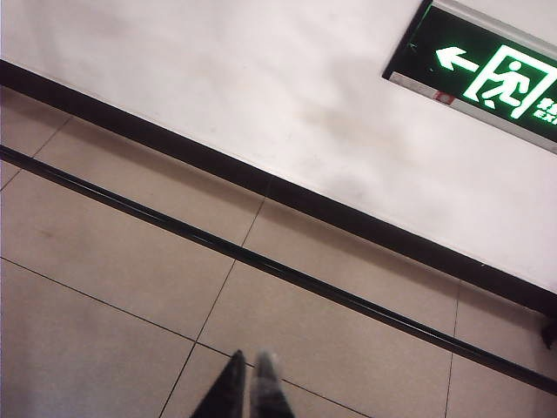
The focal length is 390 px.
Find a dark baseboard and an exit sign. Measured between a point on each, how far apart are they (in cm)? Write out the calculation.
Dark baseboard: at (506, 285), depth ≈ 114.6 cm
Exit sign: at (459, 57), depth ≈ 65.6 cm
Offset across the image ≈ 58.8 cm
Depth offset = 114.6 - 65.6 = 49.0 cm
Total distance = sqrt(offset across the image^2 + depth offset^2) = sqrt(58.8^2 + 49.0^2) = 76.5 cm
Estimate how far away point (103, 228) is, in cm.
100.9
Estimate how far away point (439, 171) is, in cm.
88.2
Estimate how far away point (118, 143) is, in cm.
116.5
